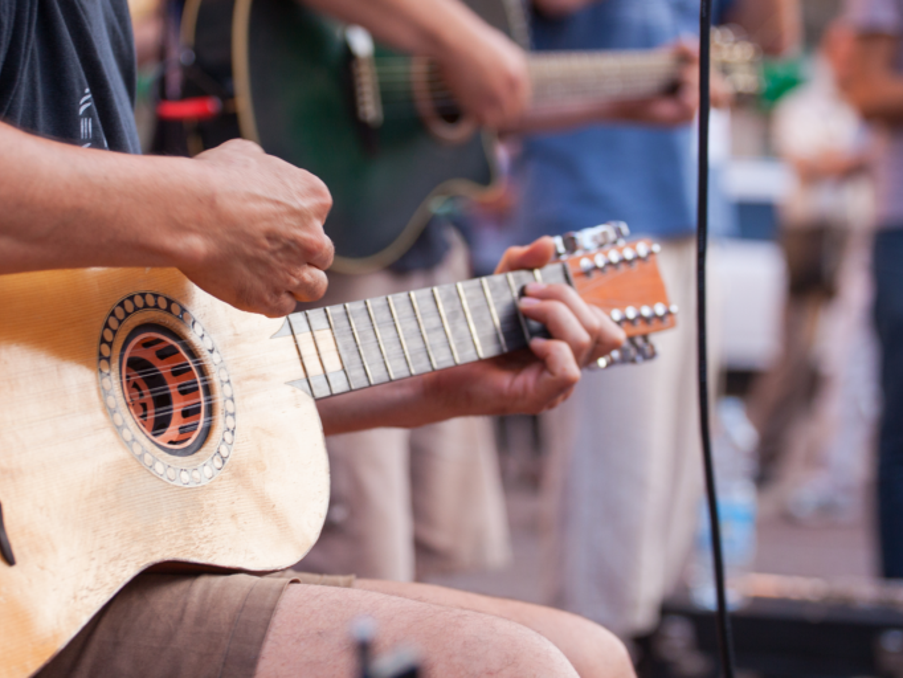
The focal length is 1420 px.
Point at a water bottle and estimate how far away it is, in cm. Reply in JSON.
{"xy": [731, 511], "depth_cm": 218.7}
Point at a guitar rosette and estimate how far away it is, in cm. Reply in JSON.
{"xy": [167, 389], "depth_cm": 80.6}
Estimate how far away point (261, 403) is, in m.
0.84
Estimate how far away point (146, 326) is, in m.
0.80
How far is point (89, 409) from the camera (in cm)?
74.5
